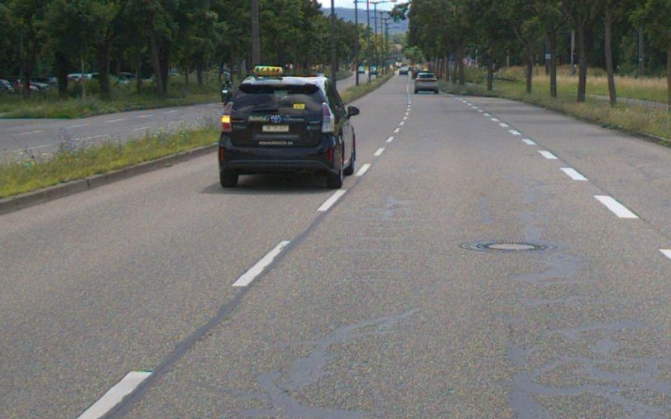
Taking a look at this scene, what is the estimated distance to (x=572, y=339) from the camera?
8.16 metres

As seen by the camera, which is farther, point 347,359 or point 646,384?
point 347,359

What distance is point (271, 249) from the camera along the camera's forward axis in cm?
1258

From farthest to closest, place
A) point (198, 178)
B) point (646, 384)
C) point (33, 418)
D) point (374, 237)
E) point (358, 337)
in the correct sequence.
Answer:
point (198, 178) > point (374, 237) > point (358, 337) > point (646, 384) > point (33, 418)

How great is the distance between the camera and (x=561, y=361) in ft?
24.7

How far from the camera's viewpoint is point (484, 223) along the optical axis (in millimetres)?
14887

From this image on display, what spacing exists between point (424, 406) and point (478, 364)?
0.88 metres

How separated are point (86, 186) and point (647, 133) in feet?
71.2

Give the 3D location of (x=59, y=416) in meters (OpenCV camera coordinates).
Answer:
(-1.26, 0.90, 6.49)

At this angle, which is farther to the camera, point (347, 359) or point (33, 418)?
point (347, 359)

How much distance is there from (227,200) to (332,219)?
2821 millimetres

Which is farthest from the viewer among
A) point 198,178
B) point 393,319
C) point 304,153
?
point 198,178

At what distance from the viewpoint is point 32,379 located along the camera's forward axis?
7263 mm

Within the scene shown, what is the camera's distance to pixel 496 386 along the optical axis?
6962 mm

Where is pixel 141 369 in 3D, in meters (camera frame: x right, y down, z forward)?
(-1.04, 0.82, 7.53)

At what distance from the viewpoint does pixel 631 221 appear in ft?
50.0

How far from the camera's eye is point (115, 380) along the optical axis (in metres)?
7.27

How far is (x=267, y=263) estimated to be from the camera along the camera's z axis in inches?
459

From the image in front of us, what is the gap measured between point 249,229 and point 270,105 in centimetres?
396

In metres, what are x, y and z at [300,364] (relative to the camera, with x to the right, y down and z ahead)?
(-0.18, 0.81, 7.56)

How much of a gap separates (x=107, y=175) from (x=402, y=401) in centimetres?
1388

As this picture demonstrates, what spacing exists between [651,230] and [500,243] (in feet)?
7.14

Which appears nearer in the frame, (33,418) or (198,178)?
(33,418)
